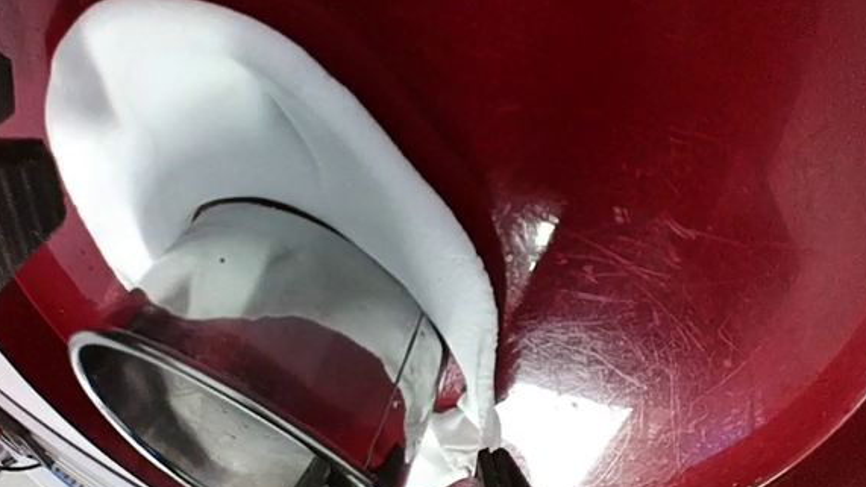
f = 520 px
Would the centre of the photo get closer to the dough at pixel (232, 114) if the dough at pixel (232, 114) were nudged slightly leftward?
no
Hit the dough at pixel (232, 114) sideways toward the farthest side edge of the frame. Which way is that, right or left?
right
